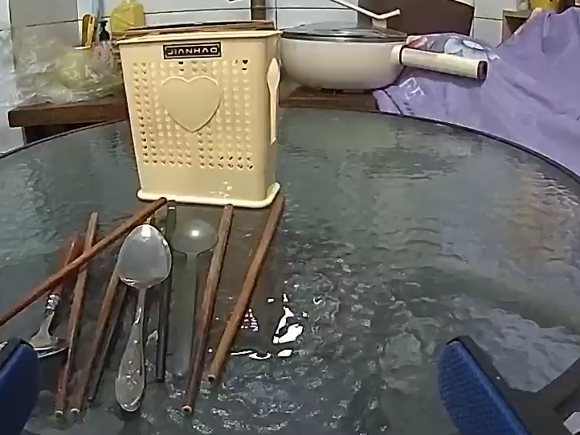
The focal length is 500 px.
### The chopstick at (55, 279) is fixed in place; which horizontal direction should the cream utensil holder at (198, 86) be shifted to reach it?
left

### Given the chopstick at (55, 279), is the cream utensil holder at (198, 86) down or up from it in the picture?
up

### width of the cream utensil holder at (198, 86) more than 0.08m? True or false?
true

